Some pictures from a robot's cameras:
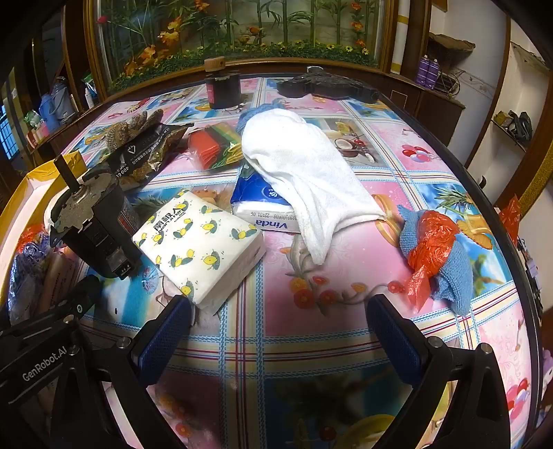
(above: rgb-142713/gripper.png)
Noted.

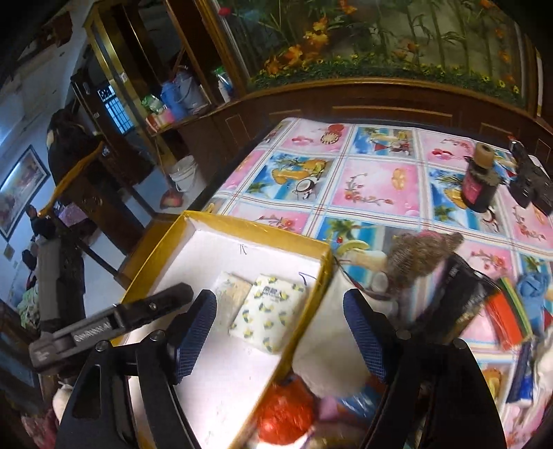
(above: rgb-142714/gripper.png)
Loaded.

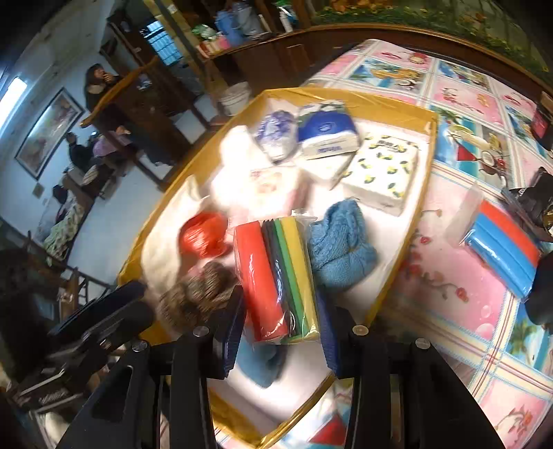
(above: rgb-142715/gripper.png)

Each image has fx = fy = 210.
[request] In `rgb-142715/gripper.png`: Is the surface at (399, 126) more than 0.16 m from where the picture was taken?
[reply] Yes
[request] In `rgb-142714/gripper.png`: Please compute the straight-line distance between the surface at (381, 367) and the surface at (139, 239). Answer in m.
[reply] I get 1.115 m.
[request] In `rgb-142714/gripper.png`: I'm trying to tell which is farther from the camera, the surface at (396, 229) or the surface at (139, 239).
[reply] The surface at (139, 239).
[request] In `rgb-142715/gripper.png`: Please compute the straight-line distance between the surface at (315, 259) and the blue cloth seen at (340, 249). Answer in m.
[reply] Just about 0.019 m.
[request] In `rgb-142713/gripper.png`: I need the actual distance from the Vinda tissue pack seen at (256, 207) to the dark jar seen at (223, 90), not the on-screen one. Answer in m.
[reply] About 0.267 m, straight-line.
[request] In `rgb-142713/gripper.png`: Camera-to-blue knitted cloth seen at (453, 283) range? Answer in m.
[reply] That's 0.092 m.
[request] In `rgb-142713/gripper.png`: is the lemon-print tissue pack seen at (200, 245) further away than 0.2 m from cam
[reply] No
